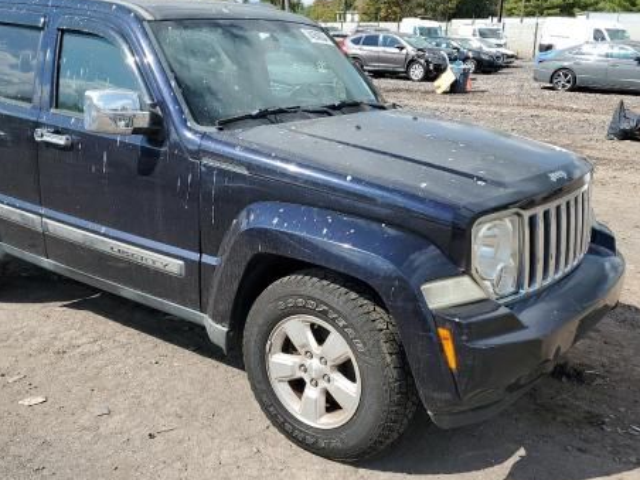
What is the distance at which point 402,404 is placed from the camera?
307 centimetres

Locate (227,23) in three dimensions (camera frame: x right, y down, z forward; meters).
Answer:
(-0.52, -1.21, 4.15)

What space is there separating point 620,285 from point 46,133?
3.09 meters

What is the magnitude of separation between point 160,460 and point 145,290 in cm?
93

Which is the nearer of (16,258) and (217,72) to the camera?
(217,72)

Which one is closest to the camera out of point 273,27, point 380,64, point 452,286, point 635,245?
point 452,286

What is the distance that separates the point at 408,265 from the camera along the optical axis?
2887 millimetres

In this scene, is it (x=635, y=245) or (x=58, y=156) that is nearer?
(x=58, y=156)

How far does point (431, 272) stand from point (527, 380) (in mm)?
632

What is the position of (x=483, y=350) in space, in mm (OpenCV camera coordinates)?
(603, 409, 2840)

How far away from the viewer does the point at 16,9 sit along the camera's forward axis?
4.35m

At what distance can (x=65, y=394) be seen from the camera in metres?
3.87

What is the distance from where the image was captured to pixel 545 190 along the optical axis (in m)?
3.25

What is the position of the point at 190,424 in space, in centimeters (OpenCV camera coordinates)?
(-63, 90, 364)

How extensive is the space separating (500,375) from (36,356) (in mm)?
2716

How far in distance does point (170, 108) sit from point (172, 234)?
612 millimetres

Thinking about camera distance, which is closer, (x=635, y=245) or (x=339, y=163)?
(x=339, y=163)

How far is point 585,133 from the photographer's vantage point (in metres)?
13.2

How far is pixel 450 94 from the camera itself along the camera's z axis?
2066 cm

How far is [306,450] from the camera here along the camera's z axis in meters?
3.41

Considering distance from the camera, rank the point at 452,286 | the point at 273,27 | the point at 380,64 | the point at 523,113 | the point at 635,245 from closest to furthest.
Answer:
the point at 452,286 → the point at 273,27 → the point at 635,245 → the point at 523,113 → the point at 380,64

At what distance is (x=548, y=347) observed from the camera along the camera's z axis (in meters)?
3.05

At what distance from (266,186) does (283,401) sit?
3.19 feet
